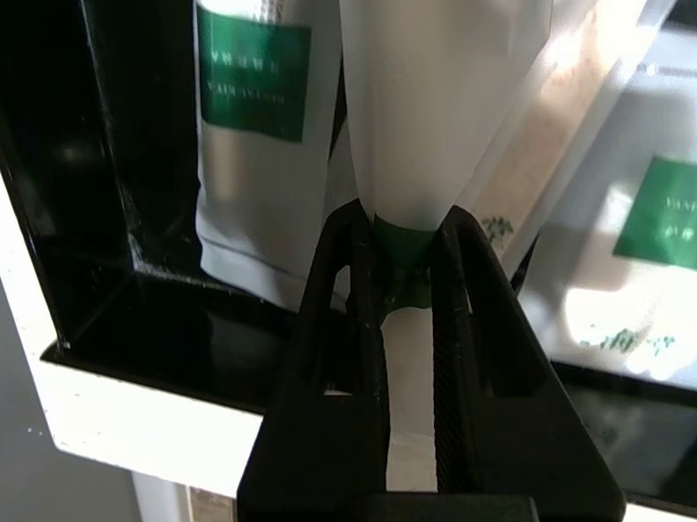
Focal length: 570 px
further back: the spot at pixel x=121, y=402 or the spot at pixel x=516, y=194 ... spot at pixel x=121, y=402
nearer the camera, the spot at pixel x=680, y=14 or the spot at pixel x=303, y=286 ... spot at pixel x=680, y=14
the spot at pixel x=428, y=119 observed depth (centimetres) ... 9.9
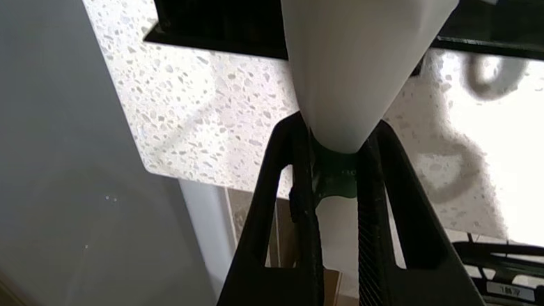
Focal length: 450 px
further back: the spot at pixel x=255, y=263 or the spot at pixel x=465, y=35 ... spot at pixel x=465, y=35
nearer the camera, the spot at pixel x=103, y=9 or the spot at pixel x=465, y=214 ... spot at pixel x=103, y=9
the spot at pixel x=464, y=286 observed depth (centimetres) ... 8.0
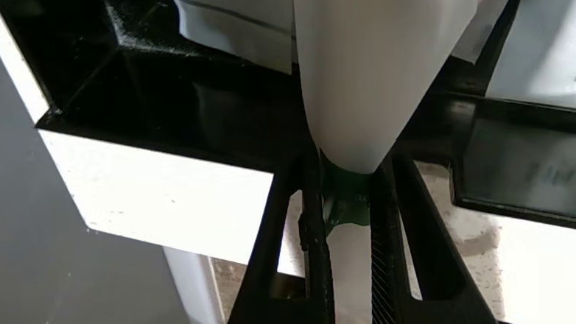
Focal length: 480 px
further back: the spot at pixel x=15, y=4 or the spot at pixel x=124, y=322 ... spot at pixel x=124, y=322
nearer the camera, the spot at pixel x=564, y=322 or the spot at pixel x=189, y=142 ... spot at pixel x=189, y=142
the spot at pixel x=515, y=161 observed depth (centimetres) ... 13.3
